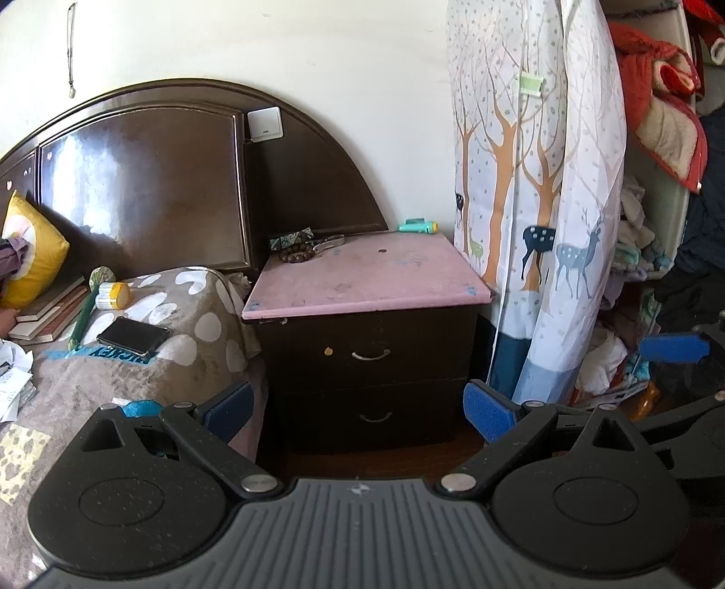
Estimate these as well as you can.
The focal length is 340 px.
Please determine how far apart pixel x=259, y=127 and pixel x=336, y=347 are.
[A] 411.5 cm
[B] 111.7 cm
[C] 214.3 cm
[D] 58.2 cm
D
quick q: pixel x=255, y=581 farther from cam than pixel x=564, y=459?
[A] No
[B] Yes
A
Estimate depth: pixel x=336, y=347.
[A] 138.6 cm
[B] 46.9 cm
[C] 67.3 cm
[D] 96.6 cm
C
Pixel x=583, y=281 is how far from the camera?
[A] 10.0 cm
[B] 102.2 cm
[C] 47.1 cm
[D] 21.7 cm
C
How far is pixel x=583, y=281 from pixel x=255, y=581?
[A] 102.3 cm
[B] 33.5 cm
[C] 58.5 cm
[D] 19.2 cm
C
